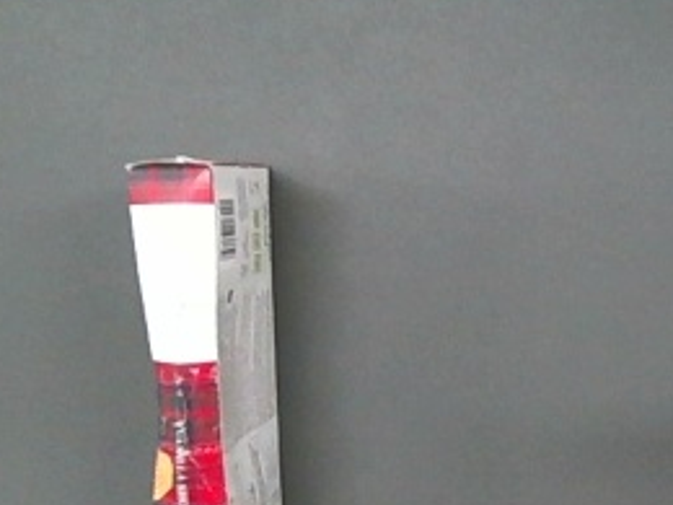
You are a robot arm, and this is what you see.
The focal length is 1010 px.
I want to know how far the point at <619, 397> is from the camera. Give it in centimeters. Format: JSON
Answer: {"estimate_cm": 52.8}
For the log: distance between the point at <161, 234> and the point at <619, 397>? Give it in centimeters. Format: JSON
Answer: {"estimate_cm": 25.0}
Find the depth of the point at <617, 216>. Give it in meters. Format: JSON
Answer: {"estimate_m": 0.523}
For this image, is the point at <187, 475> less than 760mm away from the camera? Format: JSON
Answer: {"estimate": true}
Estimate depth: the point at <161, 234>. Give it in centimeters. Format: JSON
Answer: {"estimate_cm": 46.8}
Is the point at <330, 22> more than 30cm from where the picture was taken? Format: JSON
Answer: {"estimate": true}
